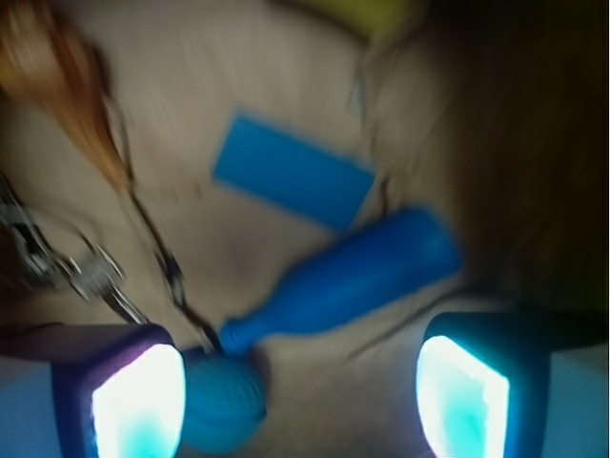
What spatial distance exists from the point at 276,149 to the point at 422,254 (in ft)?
0.193

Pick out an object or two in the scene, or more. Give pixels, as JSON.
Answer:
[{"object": "blue ball", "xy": [225, 400]}, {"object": "flat blue block", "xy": [291, 171]}]

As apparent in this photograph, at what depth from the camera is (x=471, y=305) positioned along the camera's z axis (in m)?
0.123

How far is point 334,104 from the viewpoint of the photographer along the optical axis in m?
0.096

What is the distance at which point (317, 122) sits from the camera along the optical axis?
0.099m

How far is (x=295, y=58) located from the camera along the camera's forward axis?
9.1cm

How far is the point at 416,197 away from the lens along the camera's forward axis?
11.0 centimetres

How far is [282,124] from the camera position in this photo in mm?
98

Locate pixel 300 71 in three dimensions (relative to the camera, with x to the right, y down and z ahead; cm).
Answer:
(0.3, -4.8, 9.2)

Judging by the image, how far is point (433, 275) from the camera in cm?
10.7

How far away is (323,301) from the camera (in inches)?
4.27

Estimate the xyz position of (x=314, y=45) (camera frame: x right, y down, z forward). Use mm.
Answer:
(7, -55, 89)

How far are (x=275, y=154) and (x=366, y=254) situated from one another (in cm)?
4.5
